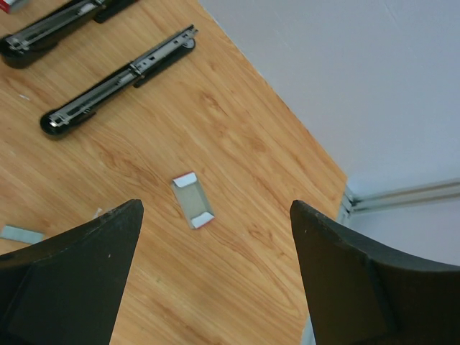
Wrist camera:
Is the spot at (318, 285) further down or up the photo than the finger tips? Down
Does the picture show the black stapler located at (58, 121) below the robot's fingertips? No
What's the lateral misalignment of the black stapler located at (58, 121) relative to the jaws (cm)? Left 17.8 centimeters
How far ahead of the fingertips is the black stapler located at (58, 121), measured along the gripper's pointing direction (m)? 0.155 meters
